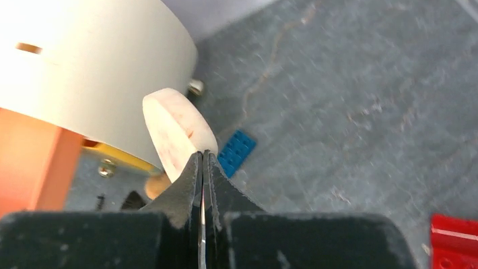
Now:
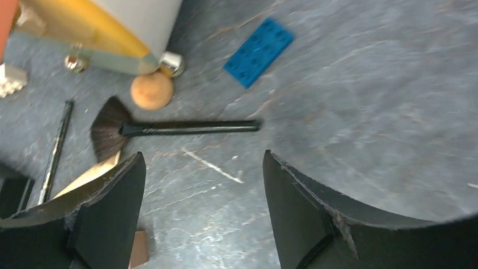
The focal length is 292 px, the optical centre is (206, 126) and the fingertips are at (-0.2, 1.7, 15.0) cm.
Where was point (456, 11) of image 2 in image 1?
[357, 122]
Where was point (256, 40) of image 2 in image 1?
[230, 146]
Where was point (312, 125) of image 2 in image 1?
[274, 206]
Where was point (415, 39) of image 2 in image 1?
[334, 141]
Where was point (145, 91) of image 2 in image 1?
[154, 188]
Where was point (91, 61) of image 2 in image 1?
[116, 167]
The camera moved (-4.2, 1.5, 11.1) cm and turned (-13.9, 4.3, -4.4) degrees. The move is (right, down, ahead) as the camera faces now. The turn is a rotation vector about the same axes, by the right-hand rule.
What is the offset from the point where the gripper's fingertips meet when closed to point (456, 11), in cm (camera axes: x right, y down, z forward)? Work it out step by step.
Same point in image 1: (357, 122)
Lens distortion: small
With the camera's turn undone = (357, 122) rotated by (13.9, -4.3, 4.4) degrees = (336, 62)
Shift in x = 336 − 456 = -120 px
Pixels from centre = 336 − 206 = 130 px
Depth = (focal length × move right − pixels from centre × move ahead) ÷ shift = (292 × (-4.2) − 130 × 11.1) ÷ (-120) = (-1226.4 − 1443) ÷ (-120) = -2669.4 ÷ (-120) = 22.2 cm
Right of the camera ≈ 19.2 cm
Down from the camera ≈ -8.8 cm
From the fingertips = (right, down, depth) − fingertips = (19.2, -8.8, 22.2) − (-0.2, 1.7, 15.0) = (19.4, -10.5, 7.2) cm
Would closing now pinch that exact spot? no
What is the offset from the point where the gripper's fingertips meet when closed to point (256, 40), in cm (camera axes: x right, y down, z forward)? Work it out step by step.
Same point in image 1: (230, 146)
Lens distortion: small
With the camera's turn undone = (230, 146) rotated by (13.9, -4.3, 4.4) degrees = (209, 76)
Shift in x = 209 − 256 = -47 px
Pixels from centre = 209 − 206 = 3 px
Depth = (focal length × move right − pixels from centre × move ahead) ÷ shift = (292 × (-4.2) − 3 × 11.1) ÷ (-47) = (-1226.4 − 33.3) ÷ (-47) = -1259.7 ÷ (-47) = 26.8 cm
Right of the camera = (x − centre x) × depth ÷ focal length = (256 − 206) × 26.8 ÷ 292 = 4.6 cm
Down from the camera = (y − centre y) × depth ÷ focal length = (40 − 126) × 26.8 ÷ 292 = -7.9 cm
From the fingertips = (right, down, depth) − fingertips = (4.6, -7.9, 26.8) − (-0.2, 1.7, 15.0) = (4.8, -9.6, 11.8) cm
Would closing now pinch that exact spot? no
